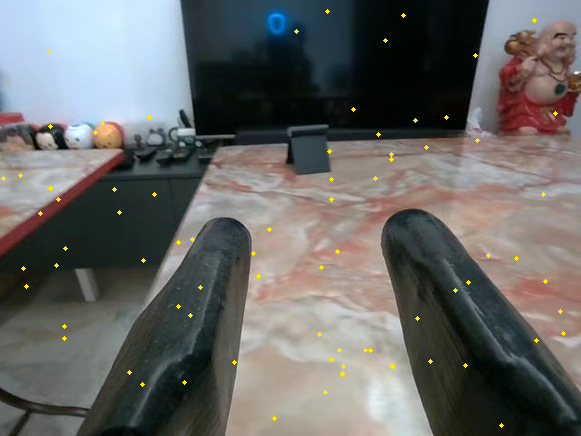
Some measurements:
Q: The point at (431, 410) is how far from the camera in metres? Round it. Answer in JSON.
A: {"estimate_m": 0.08}
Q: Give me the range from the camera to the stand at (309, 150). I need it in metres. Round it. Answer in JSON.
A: {"estimate_m": 0.64}
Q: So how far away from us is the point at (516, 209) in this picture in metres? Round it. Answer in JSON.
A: {"estimate_m": 0.49}
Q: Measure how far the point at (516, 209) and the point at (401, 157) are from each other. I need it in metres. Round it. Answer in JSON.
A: {"estimate_m": 0.28}
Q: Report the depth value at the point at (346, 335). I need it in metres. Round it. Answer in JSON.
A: {"estimate_m": 0.28}
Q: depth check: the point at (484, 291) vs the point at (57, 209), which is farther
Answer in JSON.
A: {"estimate": "point at (57, 209)"}
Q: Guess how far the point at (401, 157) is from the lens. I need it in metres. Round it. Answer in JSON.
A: {"estimate_m": 0.73}
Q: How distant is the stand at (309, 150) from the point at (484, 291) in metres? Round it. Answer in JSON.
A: {"estimate_m": 0.59}
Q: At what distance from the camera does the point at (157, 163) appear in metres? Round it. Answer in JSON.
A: {"estimate_m": 1.25}
